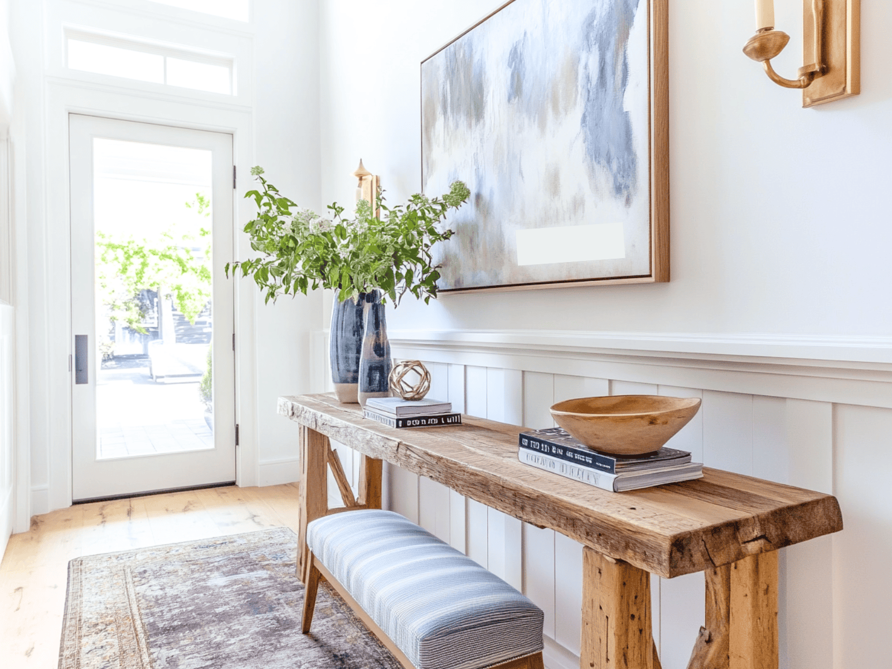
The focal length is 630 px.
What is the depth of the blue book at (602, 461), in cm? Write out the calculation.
Opposite edges: (519, 433), (686, 462)
Physical span ≈ 29.5 cm
Apparent span = √((686 - 519)² + (462 - 433)²) = 169 px
Depth = focal length × physical span / apparent span = 630 × 29.5 / 169 = 110.0 cm
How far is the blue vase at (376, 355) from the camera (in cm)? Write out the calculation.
Opposite edges: (374, 290), (374, 397)
Physical span ≈ 34.9 cm
Apparent span = 397 - 290 = 107 px
Depth = focal length × physical span / apparent span = 630 × 34.9 / 107 = 205.5 cm
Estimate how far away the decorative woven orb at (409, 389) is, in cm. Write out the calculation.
Opposite edges: (389, 380), (431, 380)
Physical span ≈ 12.6 cm
Apparent span = 431 - 389 = 42 px
Depth = focal length × physical span / apparent span = 630 × 12.6 / 42 = 189.0 cm
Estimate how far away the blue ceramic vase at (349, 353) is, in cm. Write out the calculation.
Opposite edges: (350, 298), (341, 402)
Physical span ≈ 36.5 cm
Apparent span = √((350 - 341)² + (402 - 298)²) = 104 px
Depth = focal length × physical span / apparent span = 630 × 36.5 / 104 = 221.1 cm
